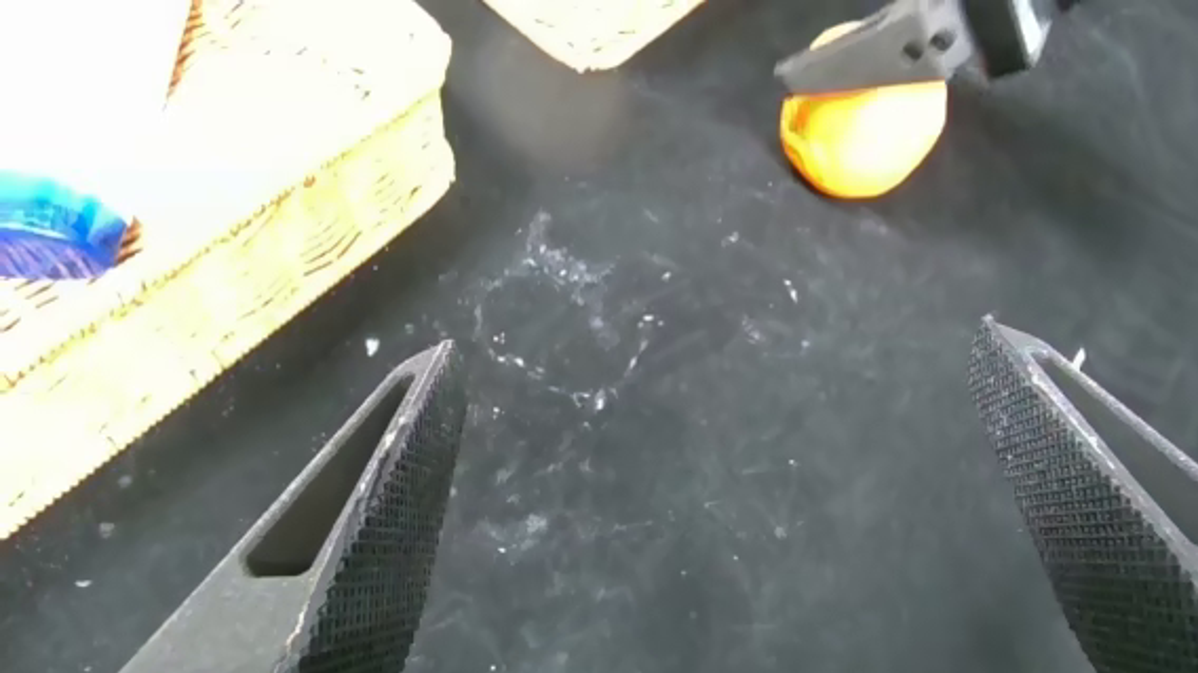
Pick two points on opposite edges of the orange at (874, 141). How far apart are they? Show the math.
Real size ≈ 6.9 cm
Edges: (784, 151), (937, 135)
Size in the image = √((937 − 784)² + (151 − 135)²) = 154 px
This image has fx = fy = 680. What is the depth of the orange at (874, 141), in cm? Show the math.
Depth = focal length × real size ÷ size in the image = 680 × 6.9 ÷ 154 = 30.5 cm
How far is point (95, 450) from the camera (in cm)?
22.5
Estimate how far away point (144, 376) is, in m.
0.221
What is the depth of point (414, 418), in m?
0.094
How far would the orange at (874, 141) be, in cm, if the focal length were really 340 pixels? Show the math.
Depth = focal length × real size ÷ size in the image = 340 × 6.9 ÷ 154 = 15.2 cm
